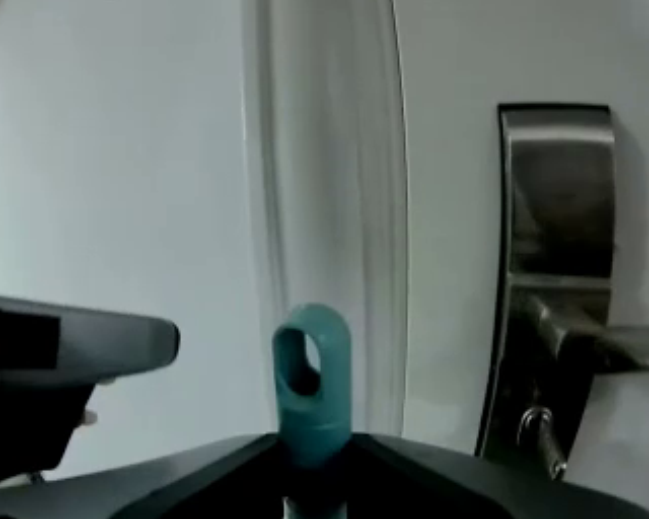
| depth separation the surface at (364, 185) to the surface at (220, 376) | 9.6 cm |
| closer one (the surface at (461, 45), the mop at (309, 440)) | The mop at (309, 440) |
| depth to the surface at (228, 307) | 28.2 cm |
